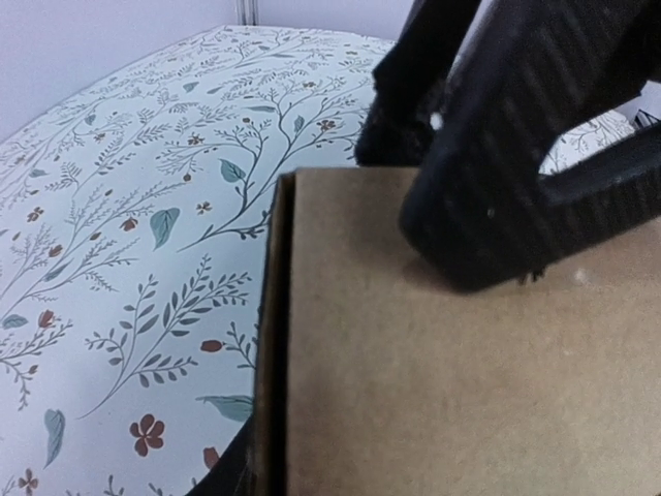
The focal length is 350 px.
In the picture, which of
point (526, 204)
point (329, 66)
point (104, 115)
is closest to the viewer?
point (526, 204)

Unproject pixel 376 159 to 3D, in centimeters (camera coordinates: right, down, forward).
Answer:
(0.9, -1.5, 6.2)

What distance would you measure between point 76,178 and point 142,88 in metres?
0.18

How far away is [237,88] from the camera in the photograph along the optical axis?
13.01 inches

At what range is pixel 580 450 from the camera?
34mm

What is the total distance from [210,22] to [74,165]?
1.486ft

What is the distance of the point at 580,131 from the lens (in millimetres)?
296

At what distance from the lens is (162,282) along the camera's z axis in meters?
0.17

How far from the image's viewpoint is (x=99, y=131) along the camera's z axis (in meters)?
0.28

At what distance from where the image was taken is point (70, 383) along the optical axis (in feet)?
0.41

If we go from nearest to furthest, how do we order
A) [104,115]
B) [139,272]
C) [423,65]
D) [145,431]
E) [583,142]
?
[423,65] → [145,431] → [139,272] → [583,142] → [104,115]

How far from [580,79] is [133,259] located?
20.2 cm

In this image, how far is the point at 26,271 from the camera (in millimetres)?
167

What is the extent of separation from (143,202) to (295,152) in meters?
0.11

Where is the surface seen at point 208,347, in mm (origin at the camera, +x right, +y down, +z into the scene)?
(-52, 46, 143)

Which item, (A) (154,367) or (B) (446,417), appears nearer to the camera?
(B) (446,417)

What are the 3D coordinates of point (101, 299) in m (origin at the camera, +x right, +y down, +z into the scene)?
(-0.118, 0.029, 0.157)

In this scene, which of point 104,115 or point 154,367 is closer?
point 154,367

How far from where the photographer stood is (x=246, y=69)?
37.2 cm

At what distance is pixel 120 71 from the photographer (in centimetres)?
41.6

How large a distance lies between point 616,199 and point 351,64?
1.321ft

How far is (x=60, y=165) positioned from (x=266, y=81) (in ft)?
0.73

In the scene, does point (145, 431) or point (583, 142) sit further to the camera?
point (583, 142)
